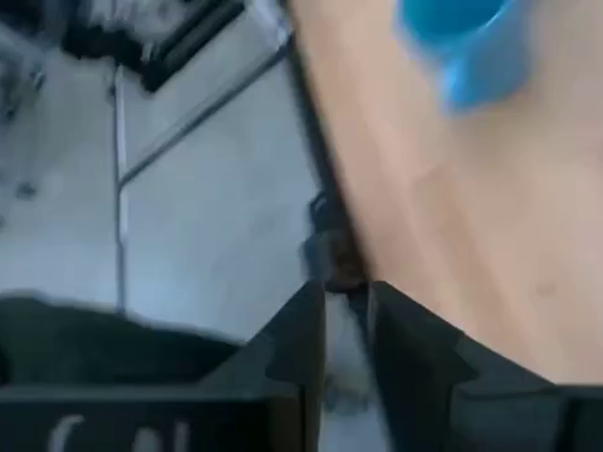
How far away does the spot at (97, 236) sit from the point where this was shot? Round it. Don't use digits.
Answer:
two hundred twenty-four centimetres
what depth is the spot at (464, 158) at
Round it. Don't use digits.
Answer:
thirty-five centimetres
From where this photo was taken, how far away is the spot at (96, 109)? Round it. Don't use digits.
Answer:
two hundred sixty-seven centimetres
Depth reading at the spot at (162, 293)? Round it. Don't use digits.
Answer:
one hundred seventy-nine centimetres
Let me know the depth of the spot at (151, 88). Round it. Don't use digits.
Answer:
sixty-eight centimetres
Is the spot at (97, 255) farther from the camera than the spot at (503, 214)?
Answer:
yes
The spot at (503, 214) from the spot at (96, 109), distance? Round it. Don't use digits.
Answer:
two hundred eighty-eight centimetres
